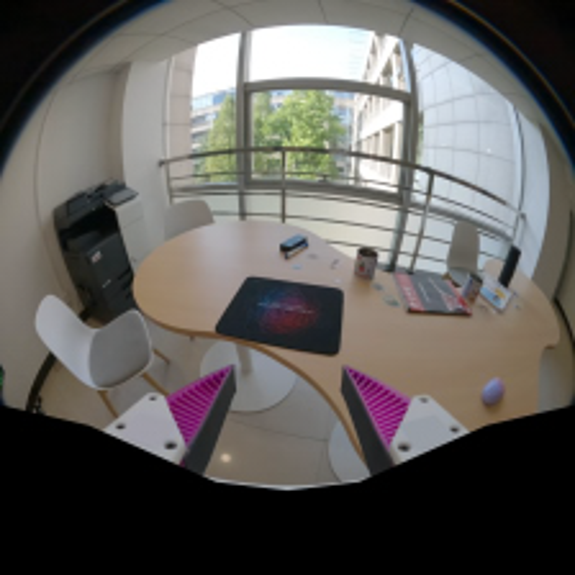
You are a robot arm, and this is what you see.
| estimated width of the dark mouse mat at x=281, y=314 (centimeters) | 29.5 |
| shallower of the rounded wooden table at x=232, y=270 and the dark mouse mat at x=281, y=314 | dark mouse mat |
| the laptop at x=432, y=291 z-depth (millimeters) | 654 |
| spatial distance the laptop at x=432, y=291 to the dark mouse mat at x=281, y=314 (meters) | 0.522 |
